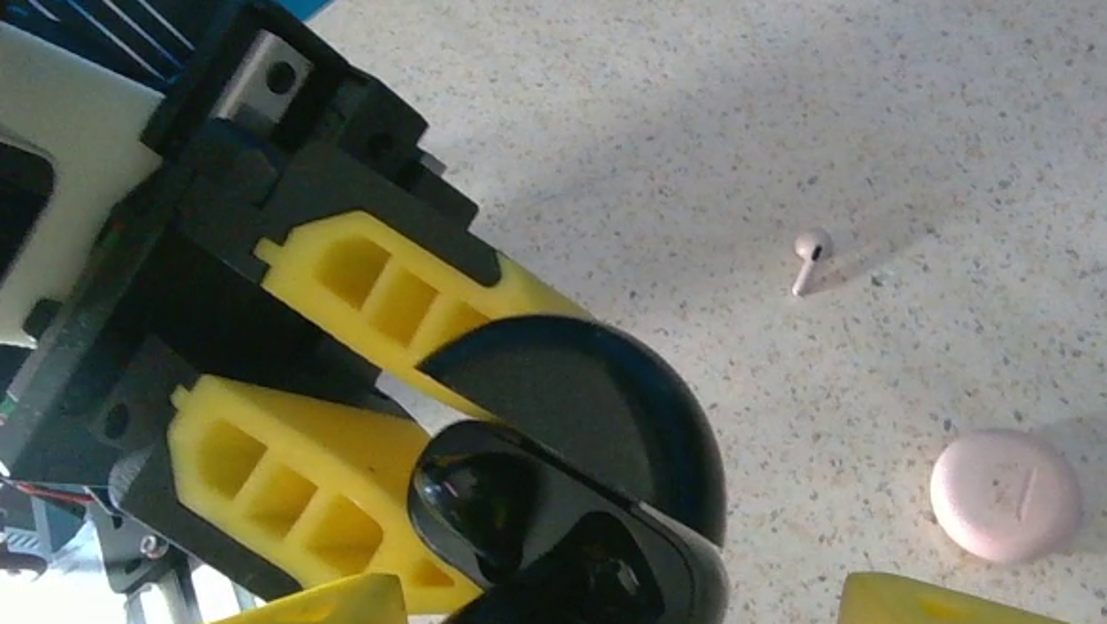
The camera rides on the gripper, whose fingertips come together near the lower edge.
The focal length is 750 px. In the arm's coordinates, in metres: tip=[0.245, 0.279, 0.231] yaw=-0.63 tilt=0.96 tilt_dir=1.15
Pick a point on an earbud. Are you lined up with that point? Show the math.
Earbud: at (816, 245)
Where the gripper would land if it went straight down: (621, 610)
Error right in the picture ≈ 0.034 m
Error up in the picture ≈ 0.178 m
Picture right, in the arm's axes = (cos(yaw), sin(yaw)) = (cos(-0.63), sin(-0.63)) = (0.808, -0.589)
Picture up, in the arm's axes = (-sin(yaw), cos(yaw)) = (0.589, 0.808)
Move = error right · picture right + error up · picture up = 0.034 · (0.808, -0.589) + 0.178 · (0.589, 0.808) = (0.132, 0.124) m
Goal = tip + move = (0.245, 0.279) + (0.132, 0.124) = (0.377, 0.403) m
Distance to move = √(0.132² + 0.124²) = 0.181 m
Lined up (within 0.02 m)? 0.181 ≥ 0.02, so no
